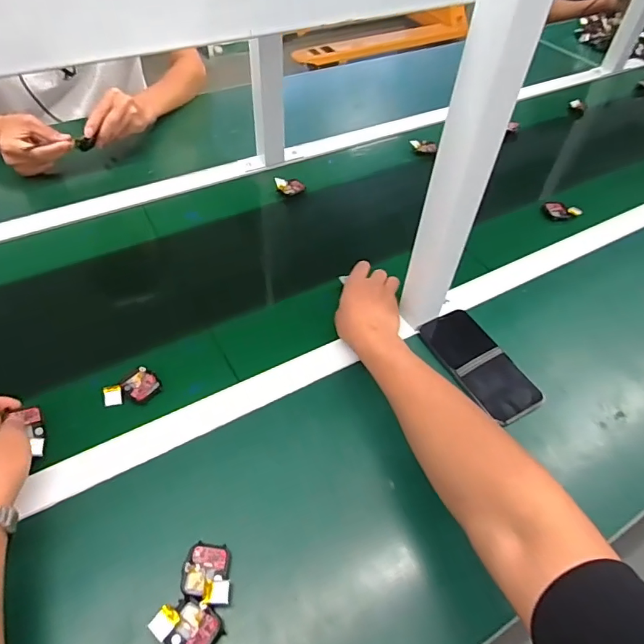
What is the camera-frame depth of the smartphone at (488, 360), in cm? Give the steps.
Opposite edges: (435, 318), (524, 415)
True size parallel to the image plane ≈ 16.5 cm
Size in the image = √((524 - 435)² + (415 - 318)²) = 132 px
Focal length ≈ 460 px
Distance from the camera = focal length × true size / size in the image = 460 × 16.5 / 132 = 57.5 cm
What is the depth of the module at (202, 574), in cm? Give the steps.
Opposite edges: (205, 543), (205, 604)
True size parallel to the image plane ≈ 5.5 cm
Size in the image = 604 - 543 = 61 px
Distance from the camera = focal length × true size / size in the image = 460 × 5.5 / 61 = 41.5 cm
